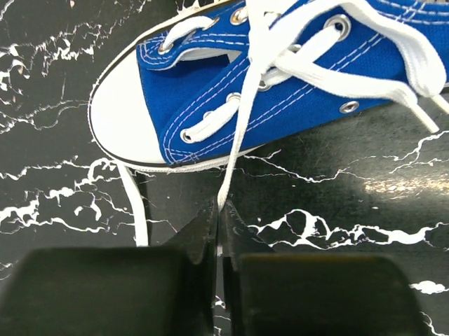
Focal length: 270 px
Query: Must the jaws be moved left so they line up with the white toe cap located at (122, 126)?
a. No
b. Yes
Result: b. Yes
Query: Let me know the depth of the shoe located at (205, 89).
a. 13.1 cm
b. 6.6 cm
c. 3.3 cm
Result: a. 13.1 cm
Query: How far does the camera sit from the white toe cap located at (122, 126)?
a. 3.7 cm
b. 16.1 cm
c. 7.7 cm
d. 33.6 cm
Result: b. 16.1 cm
